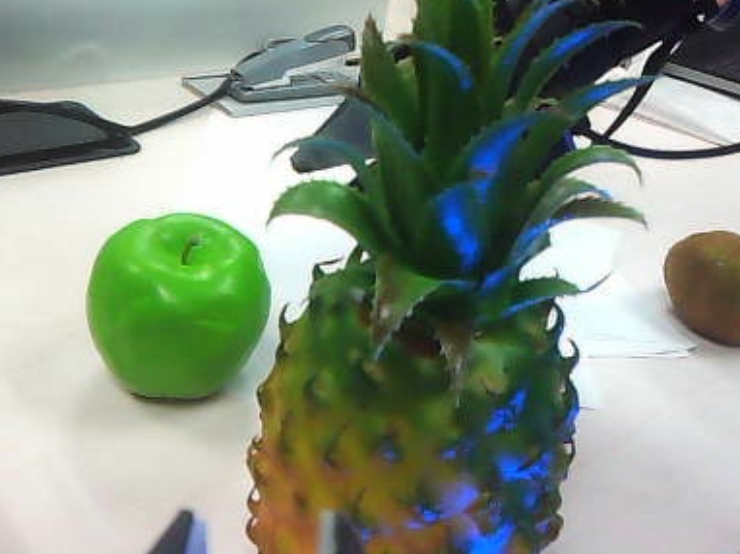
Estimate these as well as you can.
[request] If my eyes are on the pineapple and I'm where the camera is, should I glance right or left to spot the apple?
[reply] left
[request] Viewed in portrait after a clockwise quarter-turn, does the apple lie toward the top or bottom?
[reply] top
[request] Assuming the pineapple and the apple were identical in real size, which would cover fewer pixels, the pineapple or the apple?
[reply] the apple
